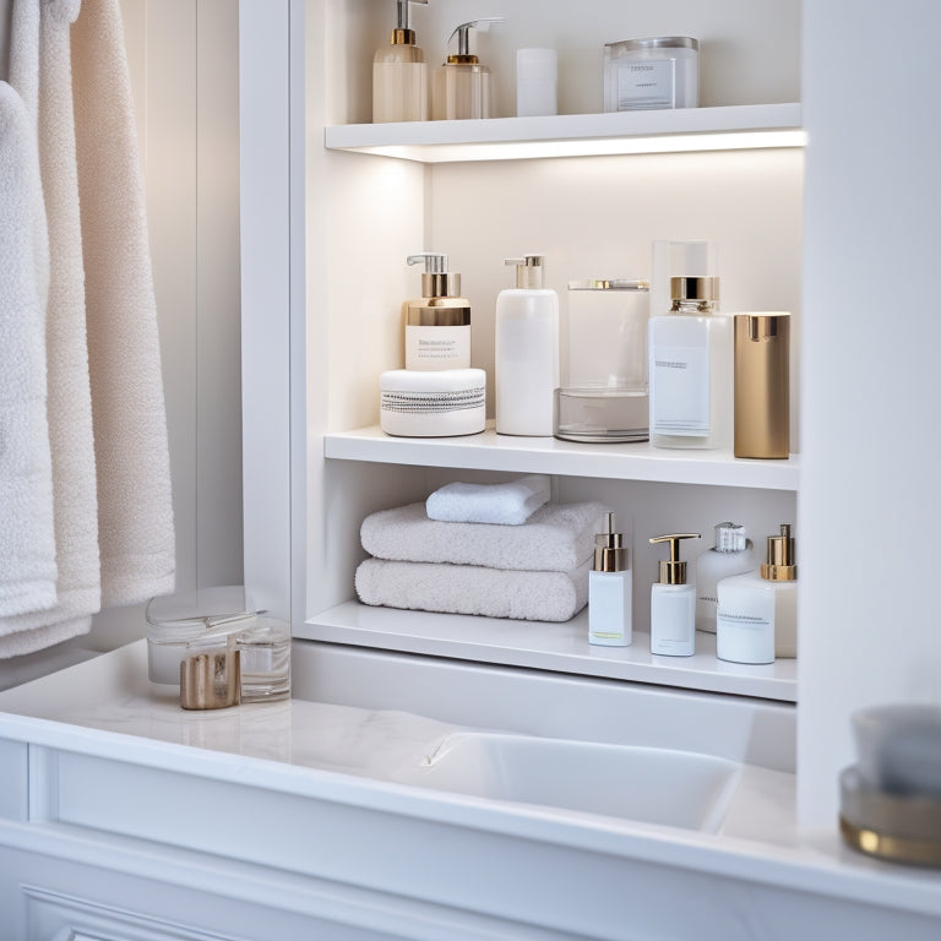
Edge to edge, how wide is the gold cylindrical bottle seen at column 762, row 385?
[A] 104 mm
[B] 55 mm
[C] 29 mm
B
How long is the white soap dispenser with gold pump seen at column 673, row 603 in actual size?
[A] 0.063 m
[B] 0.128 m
B
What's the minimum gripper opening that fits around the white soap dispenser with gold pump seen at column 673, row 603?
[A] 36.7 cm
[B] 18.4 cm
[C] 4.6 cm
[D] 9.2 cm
C
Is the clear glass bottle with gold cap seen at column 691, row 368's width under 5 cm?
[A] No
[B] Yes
A
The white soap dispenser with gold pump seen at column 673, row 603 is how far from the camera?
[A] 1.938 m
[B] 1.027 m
A
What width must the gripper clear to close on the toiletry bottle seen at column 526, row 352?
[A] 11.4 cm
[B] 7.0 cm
B
